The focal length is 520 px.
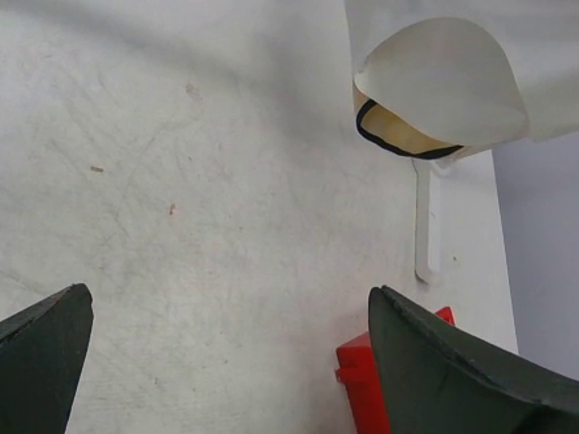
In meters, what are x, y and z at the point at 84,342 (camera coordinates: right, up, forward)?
(-0.055, -0.034, 0.134)

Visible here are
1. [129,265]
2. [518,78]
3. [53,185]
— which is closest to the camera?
[518,78]

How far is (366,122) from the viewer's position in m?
0.467

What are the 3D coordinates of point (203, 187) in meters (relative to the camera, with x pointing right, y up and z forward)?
(-0.078, 0.027, 0.465)

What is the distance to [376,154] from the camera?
67.4 centimetres

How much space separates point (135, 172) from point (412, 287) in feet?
1.300

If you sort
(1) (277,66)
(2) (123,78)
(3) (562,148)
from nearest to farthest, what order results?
1. (2) (123,78)
2. (1) (277,66)
3. (3) (562,148)

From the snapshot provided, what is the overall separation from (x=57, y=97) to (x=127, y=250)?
0.128 m

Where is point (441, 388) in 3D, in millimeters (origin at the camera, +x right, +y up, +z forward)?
(27, -31, 94)

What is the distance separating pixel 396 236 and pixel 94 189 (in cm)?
39.8

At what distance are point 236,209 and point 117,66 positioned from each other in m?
0.162

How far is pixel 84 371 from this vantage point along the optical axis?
1.164 ft

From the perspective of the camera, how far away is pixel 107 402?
36.2 cm

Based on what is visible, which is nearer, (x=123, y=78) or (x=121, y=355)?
(x=121, y=355)

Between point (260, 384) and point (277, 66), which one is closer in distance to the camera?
point (260, 384)

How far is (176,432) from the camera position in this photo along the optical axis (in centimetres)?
39.6

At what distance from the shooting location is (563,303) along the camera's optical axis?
89.0cm

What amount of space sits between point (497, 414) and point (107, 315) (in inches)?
13.68

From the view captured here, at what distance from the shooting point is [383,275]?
630mm

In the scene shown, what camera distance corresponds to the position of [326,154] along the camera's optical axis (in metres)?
0.601

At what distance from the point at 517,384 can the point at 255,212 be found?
1.409ft

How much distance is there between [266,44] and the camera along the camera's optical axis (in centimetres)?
56.5

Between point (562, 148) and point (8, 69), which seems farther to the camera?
point (562, 148)
